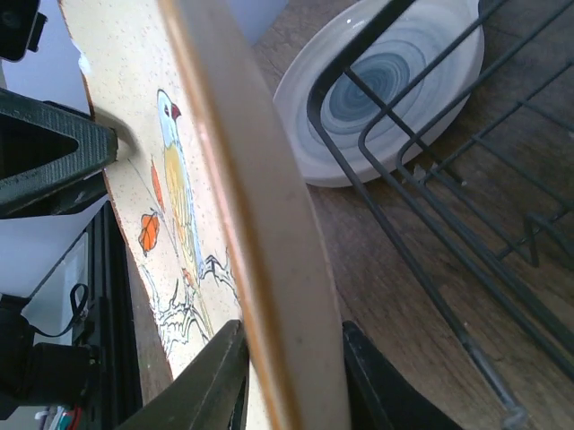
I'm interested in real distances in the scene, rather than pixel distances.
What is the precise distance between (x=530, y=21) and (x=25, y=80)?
57.0cm

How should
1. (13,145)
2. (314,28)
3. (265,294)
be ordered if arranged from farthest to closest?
(314,28), (13,145), (265,294)

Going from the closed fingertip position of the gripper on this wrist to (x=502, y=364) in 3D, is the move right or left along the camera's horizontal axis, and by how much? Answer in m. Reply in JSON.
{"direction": "right", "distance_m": 0.106}

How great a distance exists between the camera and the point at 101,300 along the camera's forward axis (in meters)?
0.46

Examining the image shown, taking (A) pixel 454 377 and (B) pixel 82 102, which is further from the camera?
(B) pixel 82 102

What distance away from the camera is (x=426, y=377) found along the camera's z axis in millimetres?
191

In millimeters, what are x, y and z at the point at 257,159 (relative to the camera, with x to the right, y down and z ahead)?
(-5, -11, 67)

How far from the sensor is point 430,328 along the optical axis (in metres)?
0.20

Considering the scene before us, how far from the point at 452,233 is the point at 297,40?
0.31 metres

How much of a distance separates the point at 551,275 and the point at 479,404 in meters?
0.07

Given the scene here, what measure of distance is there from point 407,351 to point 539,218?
0.10 m

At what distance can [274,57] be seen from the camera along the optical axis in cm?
43.3

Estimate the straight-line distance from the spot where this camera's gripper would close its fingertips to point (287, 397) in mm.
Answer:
34

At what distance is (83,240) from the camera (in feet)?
1.99

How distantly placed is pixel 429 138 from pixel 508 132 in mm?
46

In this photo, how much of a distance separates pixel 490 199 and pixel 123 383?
1.289 ft

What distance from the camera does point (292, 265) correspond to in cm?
6.8

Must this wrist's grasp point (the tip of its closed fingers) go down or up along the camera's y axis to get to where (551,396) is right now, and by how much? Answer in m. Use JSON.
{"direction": "down", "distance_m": 0.048}

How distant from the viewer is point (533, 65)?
220 millimetres

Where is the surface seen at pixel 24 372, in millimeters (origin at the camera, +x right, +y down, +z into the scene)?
(-262, 159, 349)

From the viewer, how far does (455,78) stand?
0.775ft

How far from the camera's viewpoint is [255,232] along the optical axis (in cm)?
6.1

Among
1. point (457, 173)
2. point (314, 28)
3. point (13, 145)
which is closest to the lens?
point (13, 145)

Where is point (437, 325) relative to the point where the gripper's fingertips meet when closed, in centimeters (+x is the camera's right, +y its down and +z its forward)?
(8.5, 2.9, 10.3)

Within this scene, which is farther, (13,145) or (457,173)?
(457,173)

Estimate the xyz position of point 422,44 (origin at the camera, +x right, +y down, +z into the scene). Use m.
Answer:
(0.108, -0.134, 0.271)
